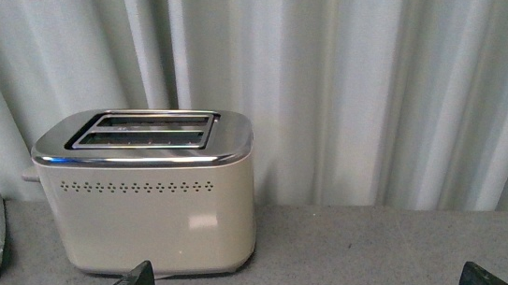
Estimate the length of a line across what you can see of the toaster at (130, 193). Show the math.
Real size ≈ 23.3 cm
Edges: (47, 196), (253, 190)
Apparent size = √((253 − 47)² + (196 − 190)²) = 206 px
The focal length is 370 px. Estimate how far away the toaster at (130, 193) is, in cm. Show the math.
Depth = focal length × real size / apparent size = 370 × 23.3 / 206 = 41.8 cm
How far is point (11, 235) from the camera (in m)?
0.563
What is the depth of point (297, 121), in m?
0.594
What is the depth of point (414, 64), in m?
0.558
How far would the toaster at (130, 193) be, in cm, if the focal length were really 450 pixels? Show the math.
Depth = focal length × real size / apparent size = 450 × 23.3 / 206 = 50.9 cm
